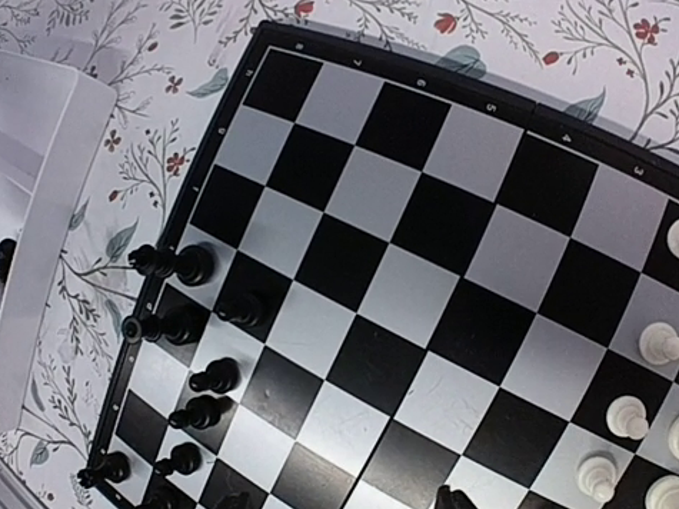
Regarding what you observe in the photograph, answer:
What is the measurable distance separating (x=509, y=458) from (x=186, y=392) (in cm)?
15.1

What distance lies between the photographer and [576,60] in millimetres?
189

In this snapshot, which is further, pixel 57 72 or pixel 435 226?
pixel 57 72

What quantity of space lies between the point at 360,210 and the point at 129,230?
145mm

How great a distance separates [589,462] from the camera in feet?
0.512

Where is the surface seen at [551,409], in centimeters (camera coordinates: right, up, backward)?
(8.1, -5.9, -16.8)

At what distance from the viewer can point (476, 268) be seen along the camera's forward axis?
0.183m

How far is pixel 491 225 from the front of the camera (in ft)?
0.598

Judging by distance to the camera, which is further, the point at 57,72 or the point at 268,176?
the point at 57,72

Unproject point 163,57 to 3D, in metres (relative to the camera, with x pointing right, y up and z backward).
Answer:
(-0.107, 0.120, -0.268)

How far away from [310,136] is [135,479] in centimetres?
20.3

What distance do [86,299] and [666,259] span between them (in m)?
0.305

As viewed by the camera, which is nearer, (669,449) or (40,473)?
(669,449)

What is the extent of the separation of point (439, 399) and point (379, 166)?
9.7 cm

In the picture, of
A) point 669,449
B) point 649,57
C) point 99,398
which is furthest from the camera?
point 99,398

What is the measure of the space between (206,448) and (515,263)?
0.164 m

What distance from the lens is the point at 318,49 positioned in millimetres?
214

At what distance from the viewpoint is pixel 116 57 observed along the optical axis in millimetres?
284

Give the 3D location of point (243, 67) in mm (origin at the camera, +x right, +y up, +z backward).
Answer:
(-47, 93, -227)

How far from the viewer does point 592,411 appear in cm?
16.2

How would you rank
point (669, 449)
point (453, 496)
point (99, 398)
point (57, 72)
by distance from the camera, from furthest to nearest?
point (57, 72)
point (99, 398)
point (669, 449)
point (453, 496)

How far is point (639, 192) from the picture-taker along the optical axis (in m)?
0.163

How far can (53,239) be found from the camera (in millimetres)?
276
